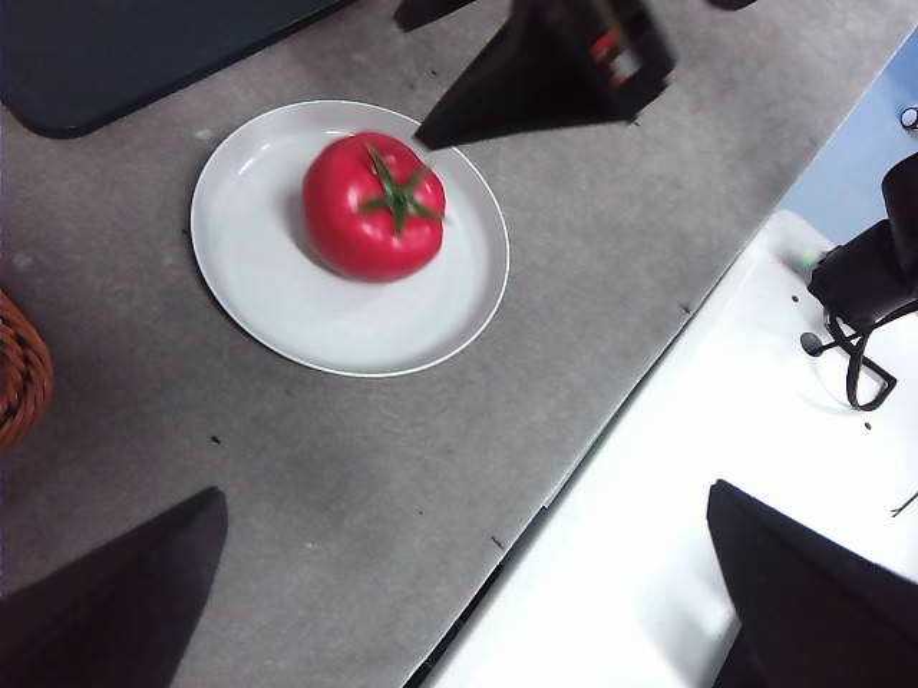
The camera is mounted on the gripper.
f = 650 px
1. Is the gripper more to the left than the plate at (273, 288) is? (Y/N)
N
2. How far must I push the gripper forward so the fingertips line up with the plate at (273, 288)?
25.5 centimeters
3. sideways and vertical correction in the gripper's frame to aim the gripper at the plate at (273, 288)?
left by 11.3 centimeters / down by 3.0 centimeters
